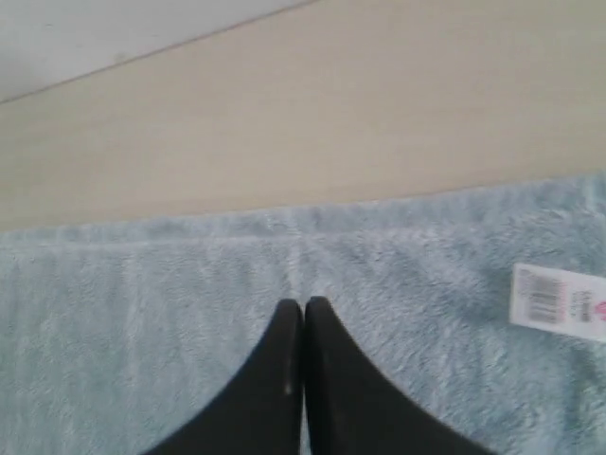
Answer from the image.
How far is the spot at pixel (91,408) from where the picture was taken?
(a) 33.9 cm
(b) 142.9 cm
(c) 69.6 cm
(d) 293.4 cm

(a)

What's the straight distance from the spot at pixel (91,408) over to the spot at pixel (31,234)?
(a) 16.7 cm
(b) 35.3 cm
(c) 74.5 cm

(a)

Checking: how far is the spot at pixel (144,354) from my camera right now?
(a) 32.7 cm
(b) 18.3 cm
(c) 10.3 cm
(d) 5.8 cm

(a)

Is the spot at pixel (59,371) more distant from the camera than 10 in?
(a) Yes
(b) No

(a)

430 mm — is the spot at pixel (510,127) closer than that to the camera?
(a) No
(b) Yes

(b)

